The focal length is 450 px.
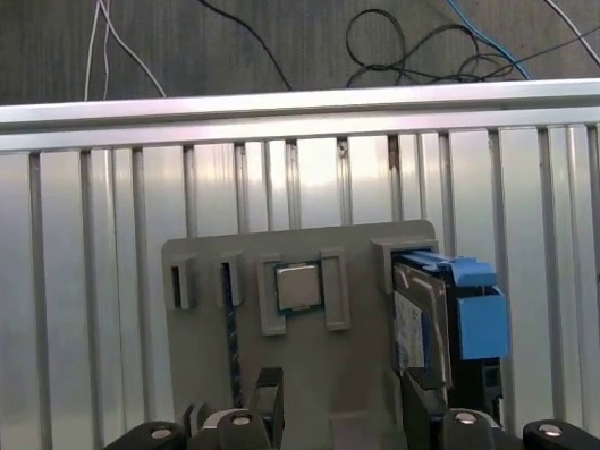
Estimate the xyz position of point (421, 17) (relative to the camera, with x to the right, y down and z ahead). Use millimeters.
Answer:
(327, -559, 1183)

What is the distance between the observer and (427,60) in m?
1.185

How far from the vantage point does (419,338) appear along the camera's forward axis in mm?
243

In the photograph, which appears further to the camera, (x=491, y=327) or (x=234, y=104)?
(x=234, y=104)

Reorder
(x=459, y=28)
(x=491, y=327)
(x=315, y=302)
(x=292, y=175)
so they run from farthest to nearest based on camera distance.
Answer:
1. (x=459, y=28)
2. (x=292, y=175)
3. (x=315, y=302)
4. (x=491, y=327)

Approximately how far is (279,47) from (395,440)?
42.22 inches

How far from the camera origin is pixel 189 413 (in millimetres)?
332

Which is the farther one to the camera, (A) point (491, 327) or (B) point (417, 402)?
(A) point (491, 327)

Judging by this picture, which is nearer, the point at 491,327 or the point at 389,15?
the point at 491,327

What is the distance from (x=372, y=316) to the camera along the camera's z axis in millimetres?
339

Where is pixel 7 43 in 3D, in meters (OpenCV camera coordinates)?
(-0.786, -0.488, 1.213)

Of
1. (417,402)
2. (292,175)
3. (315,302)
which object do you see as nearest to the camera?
(417,402)

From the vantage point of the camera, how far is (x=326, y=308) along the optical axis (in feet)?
1.097

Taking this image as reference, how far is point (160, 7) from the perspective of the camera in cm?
119.7

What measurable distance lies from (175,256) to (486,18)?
119.0cm

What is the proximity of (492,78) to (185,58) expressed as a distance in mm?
828

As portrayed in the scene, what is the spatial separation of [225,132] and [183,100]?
0.041 metres

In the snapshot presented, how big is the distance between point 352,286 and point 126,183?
192 mm

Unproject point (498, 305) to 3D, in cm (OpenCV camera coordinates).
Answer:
(8.5, 3.4, 18.9)

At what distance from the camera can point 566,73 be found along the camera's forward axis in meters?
1.186

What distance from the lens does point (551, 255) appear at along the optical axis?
349 mm

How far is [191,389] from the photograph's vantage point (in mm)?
343

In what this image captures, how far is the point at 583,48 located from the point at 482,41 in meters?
0.286
